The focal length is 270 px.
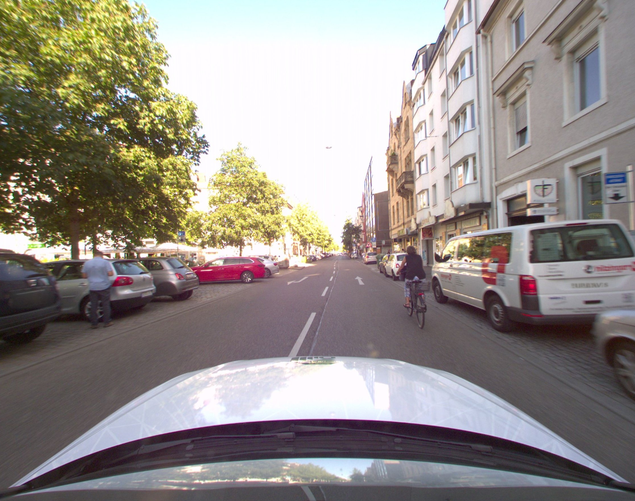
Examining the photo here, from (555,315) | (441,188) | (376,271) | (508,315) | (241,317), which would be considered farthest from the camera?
(376,271)

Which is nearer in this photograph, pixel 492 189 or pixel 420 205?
pixel 492 189

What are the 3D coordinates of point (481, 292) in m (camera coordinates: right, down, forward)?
(3.33, 0.84, 5.72)

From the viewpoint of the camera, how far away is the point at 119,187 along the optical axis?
8791mm

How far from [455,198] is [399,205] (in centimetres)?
1835

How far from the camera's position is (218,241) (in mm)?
21947

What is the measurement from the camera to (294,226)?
48.9m

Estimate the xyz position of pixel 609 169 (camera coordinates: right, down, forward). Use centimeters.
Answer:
(772, -212, 754)

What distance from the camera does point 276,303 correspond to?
8.49m

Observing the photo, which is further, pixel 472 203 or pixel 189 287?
pixel 472 203

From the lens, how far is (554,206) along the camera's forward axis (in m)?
9.49

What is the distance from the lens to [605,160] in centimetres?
768

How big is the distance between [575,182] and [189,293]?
13.1 metres

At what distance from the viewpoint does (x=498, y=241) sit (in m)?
5.56

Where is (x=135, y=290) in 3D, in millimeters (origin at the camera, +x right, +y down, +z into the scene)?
(-4542, 986, 6684)

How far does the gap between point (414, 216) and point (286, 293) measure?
827 inches

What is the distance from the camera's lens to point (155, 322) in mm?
6274

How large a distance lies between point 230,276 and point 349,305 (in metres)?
8.71

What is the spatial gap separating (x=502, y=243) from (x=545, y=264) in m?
1.07

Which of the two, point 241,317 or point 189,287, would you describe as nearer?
point 241,317

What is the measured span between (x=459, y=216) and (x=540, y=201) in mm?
7772

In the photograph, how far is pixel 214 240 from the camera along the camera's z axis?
2141cm

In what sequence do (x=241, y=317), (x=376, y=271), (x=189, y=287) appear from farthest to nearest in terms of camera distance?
(x=376, y=271), (x=189, y=287), (x=241, y=317)
